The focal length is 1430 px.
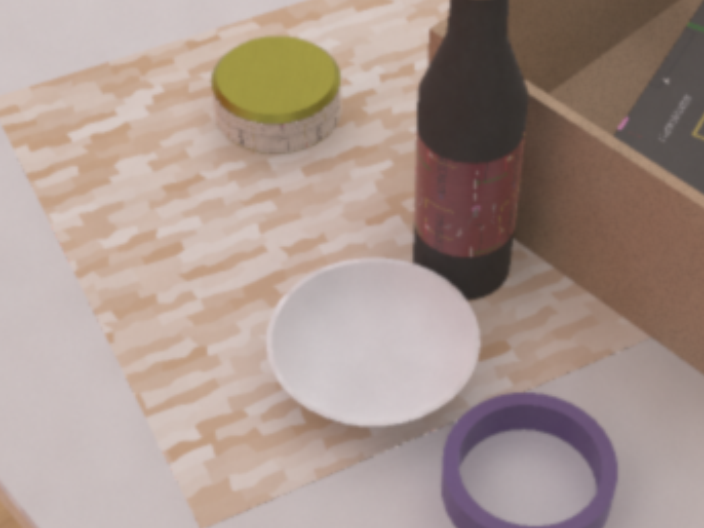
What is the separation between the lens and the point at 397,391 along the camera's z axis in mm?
804

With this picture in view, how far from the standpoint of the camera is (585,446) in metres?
0.77

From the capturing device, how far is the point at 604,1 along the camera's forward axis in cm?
95.2

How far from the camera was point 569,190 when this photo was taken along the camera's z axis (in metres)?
0.81

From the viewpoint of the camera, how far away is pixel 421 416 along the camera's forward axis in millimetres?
765

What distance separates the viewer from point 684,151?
85.4cm

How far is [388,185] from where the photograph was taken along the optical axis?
0.92 metres

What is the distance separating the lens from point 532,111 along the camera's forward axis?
2.630 ft

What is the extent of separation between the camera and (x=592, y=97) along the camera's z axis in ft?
3.17
